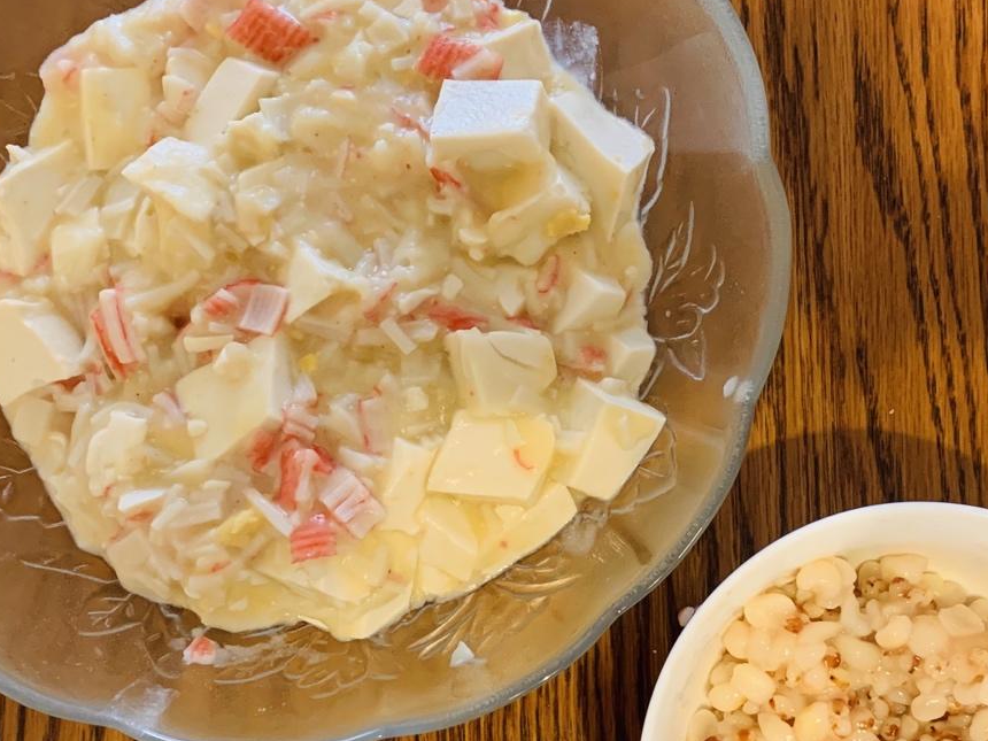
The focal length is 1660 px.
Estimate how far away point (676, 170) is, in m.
0.35
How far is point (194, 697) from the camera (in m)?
0.34
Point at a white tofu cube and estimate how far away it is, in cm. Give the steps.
Pixel: (601, 155)
Endpoints: (570, 91), (630, 217)
Apparent size = sqrt((630 - 570)^2 + (217 - 91)^2) = 140 px
Real size: about 2.8 cm
Depth = focal length * real size / apparent size = 1660 * 2.8 / 140 = 33.2 cm
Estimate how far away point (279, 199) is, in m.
0.32
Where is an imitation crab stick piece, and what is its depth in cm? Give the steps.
Pixel: (268, 31)
Endpoints: (234, 18), (309, 46)
Apparent size = sqrt((309 - 234)^2 + (46 - 18)^2) = 80 px
Real size: about 1.6 cm
Depth = focal length * real size / apparent size = 1660 * 1.6 / 80 = 33.2 cm
